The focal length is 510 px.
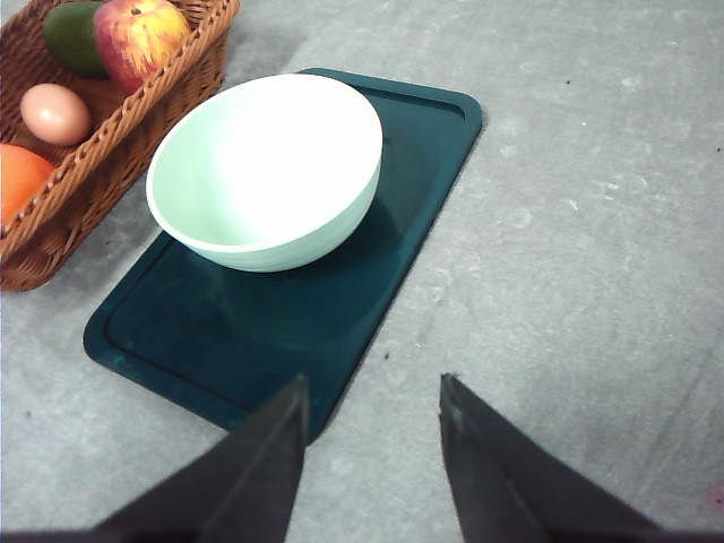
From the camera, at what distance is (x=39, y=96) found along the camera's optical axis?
1.233ft

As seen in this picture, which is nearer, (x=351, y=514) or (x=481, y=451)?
(x=481, y=451)

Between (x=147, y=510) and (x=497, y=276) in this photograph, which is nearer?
(x=147, y=510)

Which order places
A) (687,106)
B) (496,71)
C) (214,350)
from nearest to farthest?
(214,350) < (687,106) < (496,71)

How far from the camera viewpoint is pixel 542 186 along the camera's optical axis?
0.320 meters

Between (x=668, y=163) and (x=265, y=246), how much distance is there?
0.247m

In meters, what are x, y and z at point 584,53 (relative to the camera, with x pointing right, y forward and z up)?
(0.157, 0.380, 0.160)

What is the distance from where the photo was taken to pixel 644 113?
33.9cm

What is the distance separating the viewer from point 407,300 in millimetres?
292

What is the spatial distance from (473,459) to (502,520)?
1.4 centimetres

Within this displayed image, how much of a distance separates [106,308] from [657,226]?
1.078 ft

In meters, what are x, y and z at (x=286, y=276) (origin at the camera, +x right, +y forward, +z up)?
(-0.052, 0.309, -0.004)

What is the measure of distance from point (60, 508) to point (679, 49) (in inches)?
18.91

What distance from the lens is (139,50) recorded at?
0.366m

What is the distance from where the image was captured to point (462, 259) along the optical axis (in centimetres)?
30.1

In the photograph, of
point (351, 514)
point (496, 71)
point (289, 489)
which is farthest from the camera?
point (496, 71)

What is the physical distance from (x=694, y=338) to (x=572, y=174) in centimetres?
12.0

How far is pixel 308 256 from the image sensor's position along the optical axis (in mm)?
271

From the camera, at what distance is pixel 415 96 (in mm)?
374

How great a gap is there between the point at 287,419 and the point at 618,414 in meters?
0.196

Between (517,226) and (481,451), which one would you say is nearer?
(481,451)

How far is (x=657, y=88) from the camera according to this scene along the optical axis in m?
0.349

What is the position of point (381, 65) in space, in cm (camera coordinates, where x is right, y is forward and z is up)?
(0.8, 41.2, 16.5)
